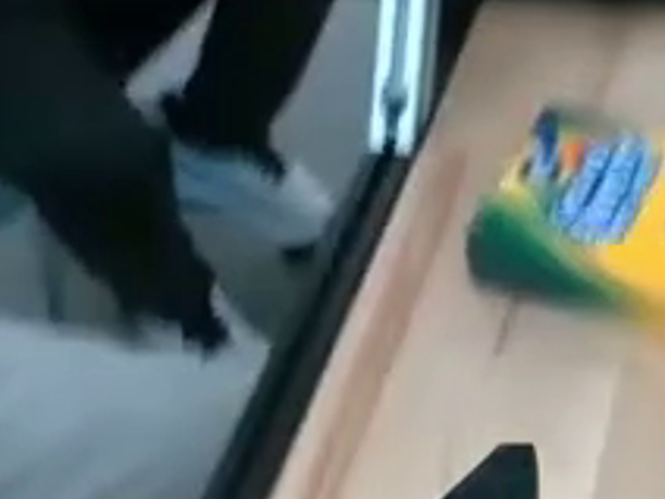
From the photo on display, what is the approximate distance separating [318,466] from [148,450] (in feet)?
1.170

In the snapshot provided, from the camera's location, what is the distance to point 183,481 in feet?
2.172

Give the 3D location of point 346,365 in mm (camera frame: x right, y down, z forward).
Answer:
(6, 40, 351)

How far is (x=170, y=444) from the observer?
2.184 ft

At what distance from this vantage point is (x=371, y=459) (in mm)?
323

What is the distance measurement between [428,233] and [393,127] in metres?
0.062

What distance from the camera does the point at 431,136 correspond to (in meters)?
0.424

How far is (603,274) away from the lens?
0.324 m

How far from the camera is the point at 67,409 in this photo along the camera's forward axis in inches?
26.11

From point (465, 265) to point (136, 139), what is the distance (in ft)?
2.147

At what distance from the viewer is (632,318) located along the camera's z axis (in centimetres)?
32.9

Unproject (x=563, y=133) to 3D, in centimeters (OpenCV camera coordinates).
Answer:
(8.5, -4.2, 36.8)

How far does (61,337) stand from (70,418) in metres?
0.070

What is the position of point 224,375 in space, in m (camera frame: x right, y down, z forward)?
(-0.070, 0.086, 0.717)

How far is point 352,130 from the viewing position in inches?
61.60

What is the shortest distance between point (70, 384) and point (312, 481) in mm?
383

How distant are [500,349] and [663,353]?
0.055 m

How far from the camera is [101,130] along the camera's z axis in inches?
37.60
